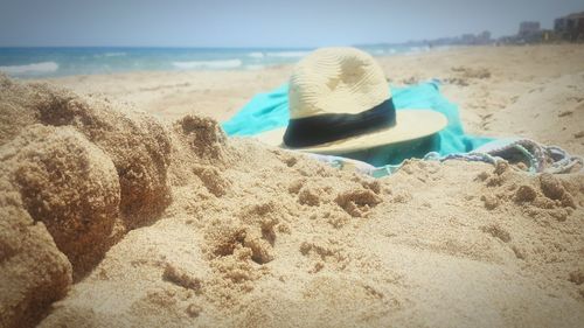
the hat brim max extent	0.342 m
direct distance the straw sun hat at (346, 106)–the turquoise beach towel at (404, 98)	0.410 m
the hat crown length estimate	0.176 m
